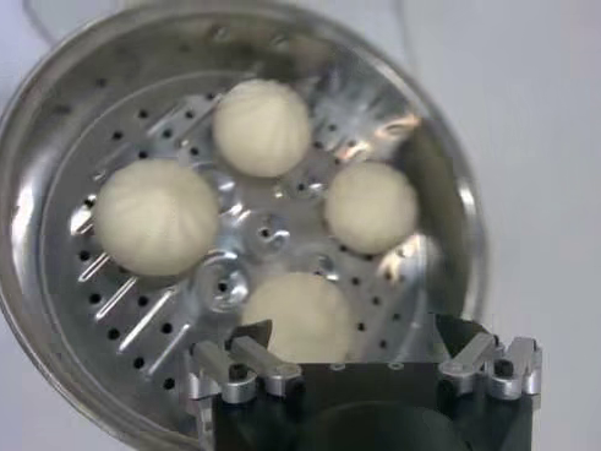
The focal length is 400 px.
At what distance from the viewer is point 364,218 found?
0.994 feet

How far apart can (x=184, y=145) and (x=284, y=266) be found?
11.9 cm

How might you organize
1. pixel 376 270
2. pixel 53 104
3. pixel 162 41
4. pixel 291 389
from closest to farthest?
pixel 291 389, pixel 53 104, pixel 162 41, pixel 376 270

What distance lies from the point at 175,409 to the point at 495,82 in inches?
17.55

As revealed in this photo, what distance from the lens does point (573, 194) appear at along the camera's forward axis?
1.309ft

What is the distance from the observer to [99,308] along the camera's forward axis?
0.256m

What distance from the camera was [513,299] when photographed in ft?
1.223

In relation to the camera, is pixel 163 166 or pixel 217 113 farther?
pixel 217 113

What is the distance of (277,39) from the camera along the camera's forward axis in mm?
314

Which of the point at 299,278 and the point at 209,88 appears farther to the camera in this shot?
the point at 209,88

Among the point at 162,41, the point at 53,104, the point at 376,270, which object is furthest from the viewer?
the point at 376,270

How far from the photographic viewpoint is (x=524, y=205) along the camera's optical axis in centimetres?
40.0

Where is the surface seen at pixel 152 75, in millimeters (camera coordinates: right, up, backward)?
(-106, 108, -303)

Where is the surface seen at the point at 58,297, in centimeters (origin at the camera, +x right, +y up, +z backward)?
(-13.9, -4.2, -24.5)

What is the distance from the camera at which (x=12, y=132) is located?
0.696 feet

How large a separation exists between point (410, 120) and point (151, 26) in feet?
0.647

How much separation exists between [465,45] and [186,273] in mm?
400

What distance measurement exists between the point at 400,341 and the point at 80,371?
21.3 cm

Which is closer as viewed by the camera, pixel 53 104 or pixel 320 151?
pixel 53 104

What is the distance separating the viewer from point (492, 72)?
0.442 m

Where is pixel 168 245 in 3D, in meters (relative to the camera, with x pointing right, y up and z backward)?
(-0.079, -0.012, -0.251)

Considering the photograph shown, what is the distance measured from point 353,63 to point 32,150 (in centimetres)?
22.4

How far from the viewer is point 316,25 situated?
30.2cm
